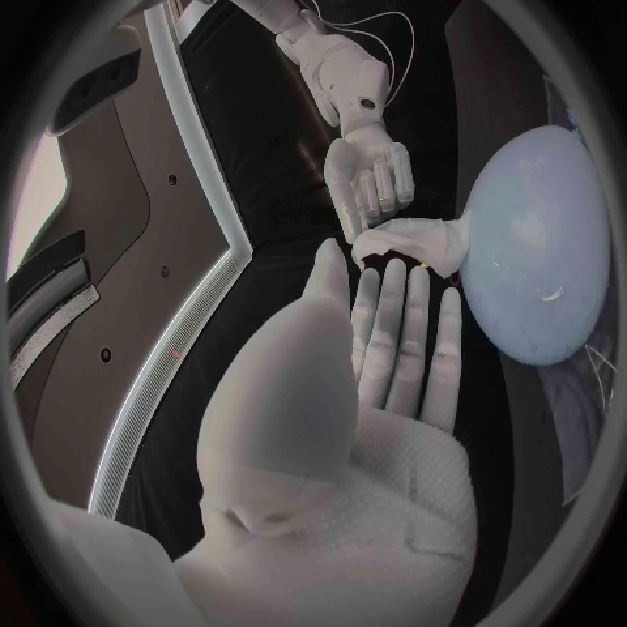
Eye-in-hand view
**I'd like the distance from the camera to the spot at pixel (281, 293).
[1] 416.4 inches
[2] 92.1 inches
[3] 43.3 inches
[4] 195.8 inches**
3

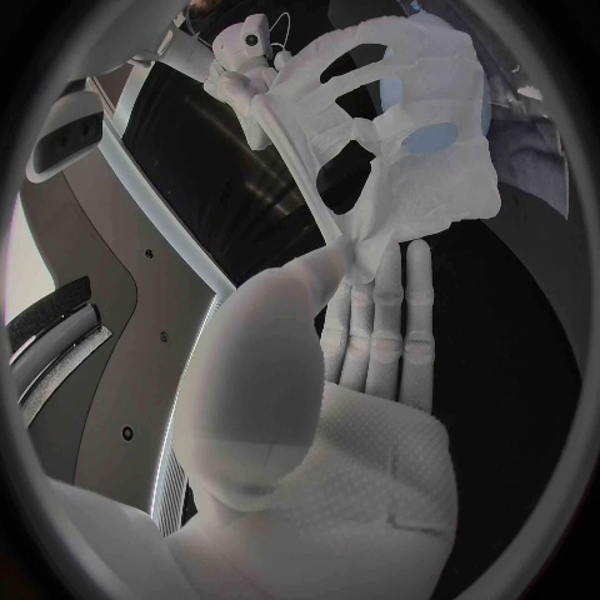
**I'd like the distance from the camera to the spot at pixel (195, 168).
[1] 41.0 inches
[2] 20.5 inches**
1

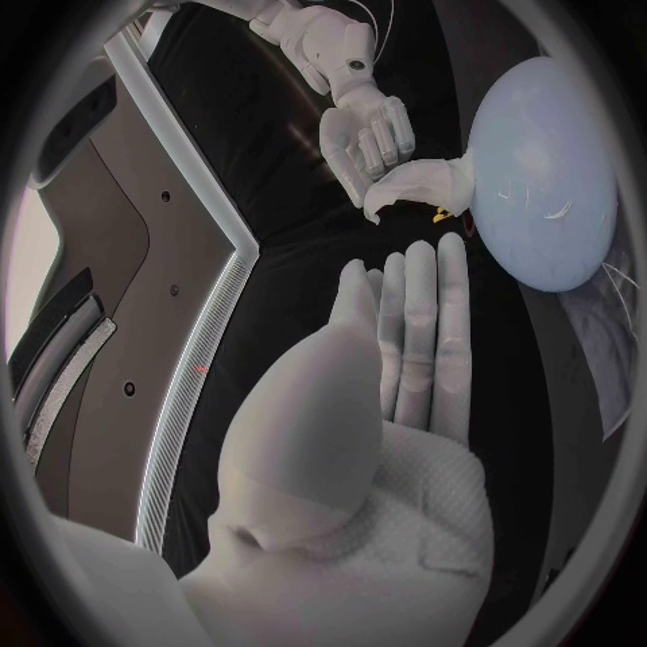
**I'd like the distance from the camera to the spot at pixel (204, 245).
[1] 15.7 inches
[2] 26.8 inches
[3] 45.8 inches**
3

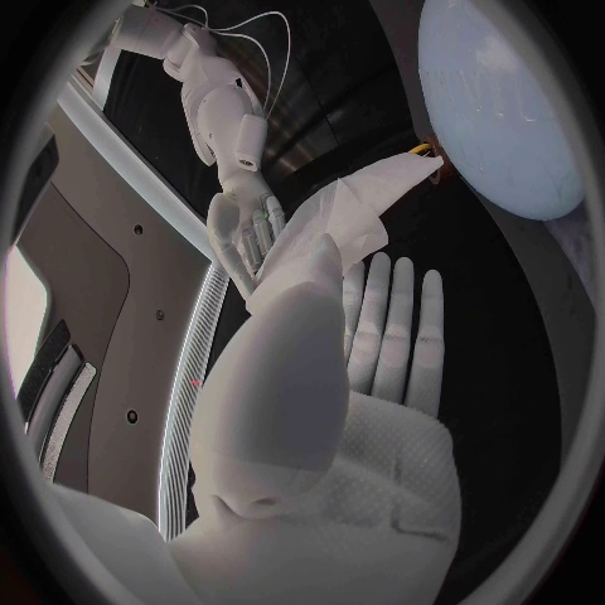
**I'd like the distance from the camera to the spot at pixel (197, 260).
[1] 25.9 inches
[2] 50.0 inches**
2

